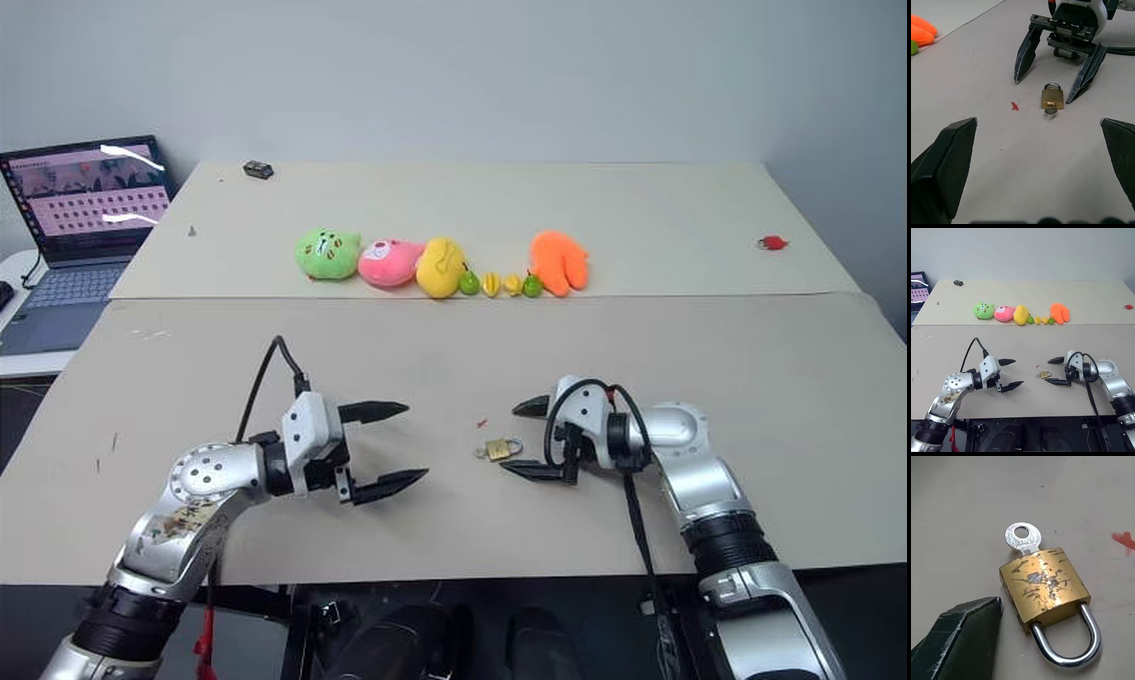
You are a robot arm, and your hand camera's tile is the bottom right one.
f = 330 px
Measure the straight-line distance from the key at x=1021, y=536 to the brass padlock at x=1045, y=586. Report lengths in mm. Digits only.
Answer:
31
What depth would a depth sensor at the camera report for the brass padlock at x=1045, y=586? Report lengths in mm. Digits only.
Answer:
104
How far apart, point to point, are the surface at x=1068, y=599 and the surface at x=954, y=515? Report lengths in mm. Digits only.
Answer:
65
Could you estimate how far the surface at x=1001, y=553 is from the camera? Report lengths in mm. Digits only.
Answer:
128
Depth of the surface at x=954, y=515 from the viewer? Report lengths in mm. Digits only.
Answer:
140
